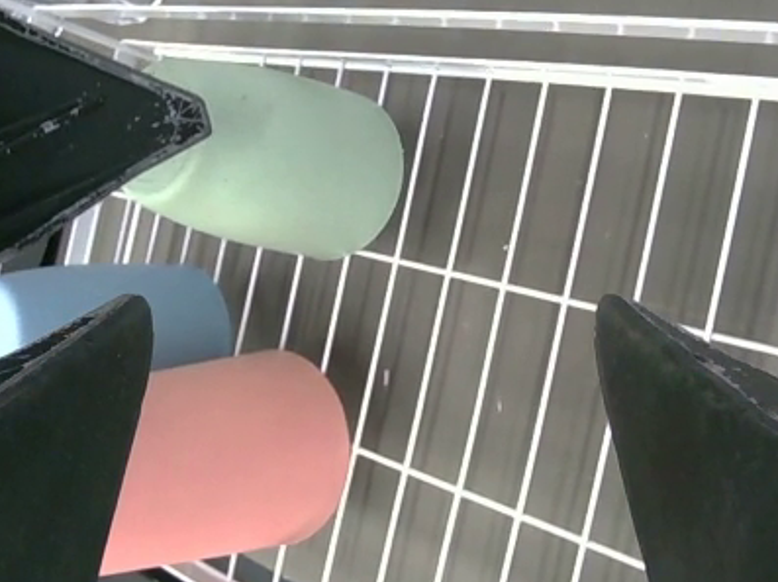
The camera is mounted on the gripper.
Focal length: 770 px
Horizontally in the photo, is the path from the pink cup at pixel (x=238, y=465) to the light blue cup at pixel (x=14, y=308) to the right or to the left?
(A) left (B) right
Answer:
A
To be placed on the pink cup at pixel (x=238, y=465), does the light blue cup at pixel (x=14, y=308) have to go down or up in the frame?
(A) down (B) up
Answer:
A
